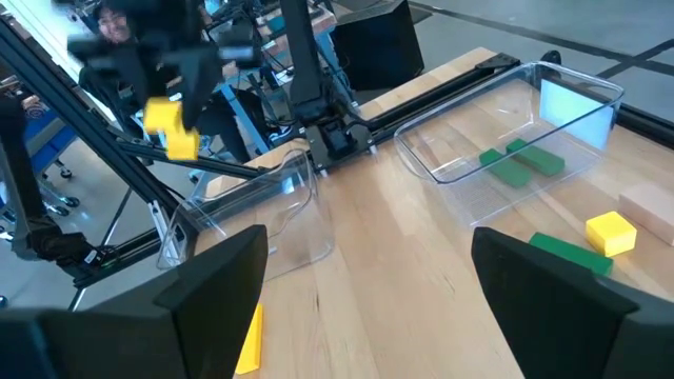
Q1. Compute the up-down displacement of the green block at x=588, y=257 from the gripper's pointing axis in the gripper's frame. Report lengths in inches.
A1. In the gripper's frame, the green block at x=588, y=257 sits relative to its pointing line, up or down, at 5.2 in down.

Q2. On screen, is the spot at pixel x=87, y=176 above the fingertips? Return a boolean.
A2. True.

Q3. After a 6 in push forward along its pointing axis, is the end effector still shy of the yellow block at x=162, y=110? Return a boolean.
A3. true

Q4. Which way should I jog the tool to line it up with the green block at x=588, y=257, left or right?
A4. The green block at x=588, y=257 lies to the gripper's right.

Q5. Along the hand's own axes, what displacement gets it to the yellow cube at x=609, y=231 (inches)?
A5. In the end effector's own frame, reaching the yellow cube at x=609, y=231 takes a move of 10.5 in right, 4.2 in down and 8.0 in forward.

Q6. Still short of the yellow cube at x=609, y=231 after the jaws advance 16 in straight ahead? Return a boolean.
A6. false

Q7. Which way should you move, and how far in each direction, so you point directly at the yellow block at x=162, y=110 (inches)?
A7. Lining the jaws up with the yellow block at x=162, y=110 requires a translation of 6.8 in left and 0.4 in up.

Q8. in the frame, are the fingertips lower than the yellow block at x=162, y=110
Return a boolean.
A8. True.

